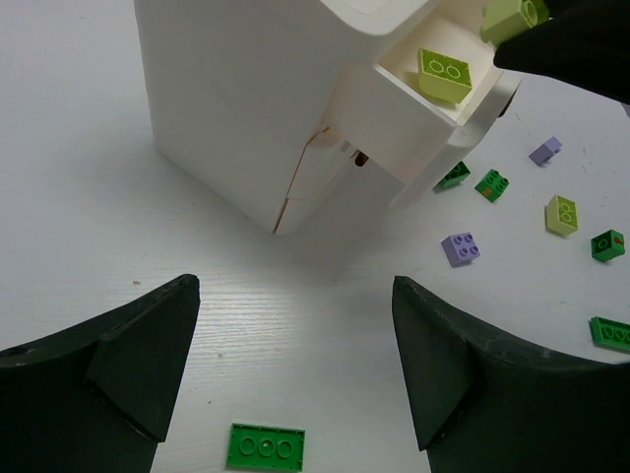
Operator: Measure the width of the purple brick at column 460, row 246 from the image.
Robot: roughly 3.5 cm
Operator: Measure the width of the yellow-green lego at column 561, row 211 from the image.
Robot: roughly 4.1 cm
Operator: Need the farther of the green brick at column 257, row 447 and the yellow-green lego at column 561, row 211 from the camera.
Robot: the yellow-green lego
